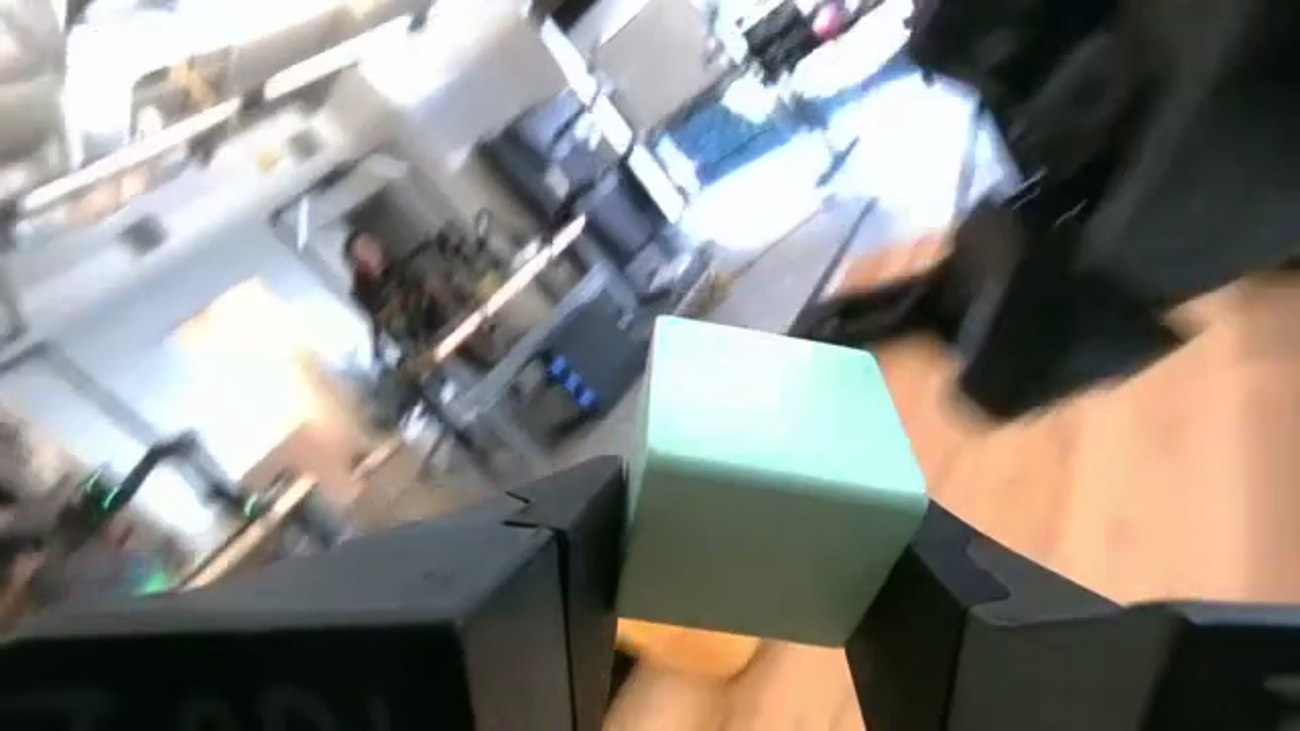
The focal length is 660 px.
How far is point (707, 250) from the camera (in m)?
4.507
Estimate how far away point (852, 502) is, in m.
0.071
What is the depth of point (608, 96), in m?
4.456
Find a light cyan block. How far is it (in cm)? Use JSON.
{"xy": [778, 500], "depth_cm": 7.2}
